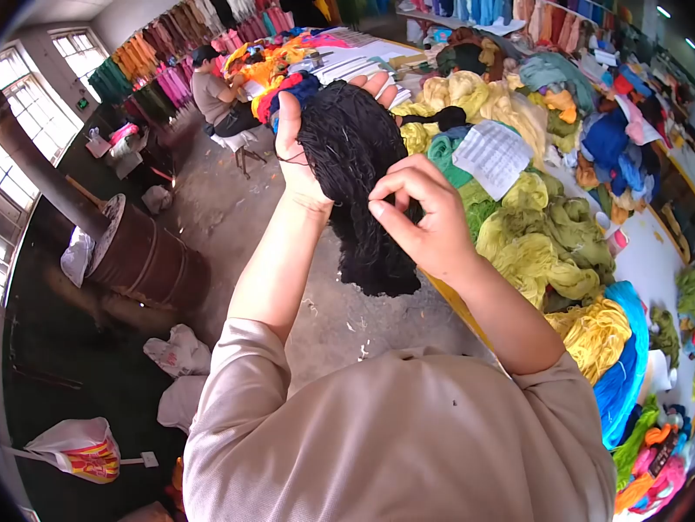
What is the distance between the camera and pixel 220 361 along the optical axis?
269 mm

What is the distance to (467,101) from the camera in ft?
2.752

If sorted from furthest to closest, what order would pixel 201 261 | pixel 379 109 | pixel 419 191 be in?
1. pixel 201 261
2. pixel 379 109
3. pixel 419 191

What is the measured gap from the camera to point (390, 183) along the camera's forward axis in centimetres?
23.9

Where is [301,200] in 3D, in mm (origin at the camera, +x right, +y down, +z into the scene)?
(-52, -68, 292)

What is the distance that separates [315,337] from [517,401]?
1.386 meters

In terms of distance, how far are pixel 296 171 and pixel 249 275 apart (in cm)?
13.9

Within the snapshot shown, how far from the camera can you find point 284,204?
0.300m

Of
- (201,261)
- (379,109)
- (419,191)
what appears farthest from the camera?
(201,261)

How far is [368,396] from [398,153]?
258 millimetres

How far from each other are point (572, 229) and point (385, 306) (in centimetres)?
107.4

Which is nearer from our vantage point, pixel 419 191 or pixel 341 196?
pixel 419 191

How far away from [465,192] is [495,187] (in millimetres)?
96

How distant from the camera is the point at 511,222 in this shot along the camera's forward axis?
65.1 cm

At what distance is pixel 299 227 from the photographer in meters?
0.300

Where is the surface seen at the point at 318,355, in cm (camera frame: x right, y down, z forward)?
(-16.2, 51.9, 140.5)

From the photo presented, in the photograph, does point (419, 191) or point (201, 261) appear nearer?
point (419, 191)

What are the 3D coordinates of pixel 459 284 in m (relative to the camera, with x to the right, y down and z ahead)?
(0.111, 0.023, 0.250)

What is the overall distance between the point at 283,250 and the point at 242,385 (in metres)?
0.158

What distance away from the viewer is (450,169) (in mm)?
712

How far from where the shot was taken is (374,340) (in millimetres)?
1431

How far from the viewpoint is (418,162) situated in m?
0.236
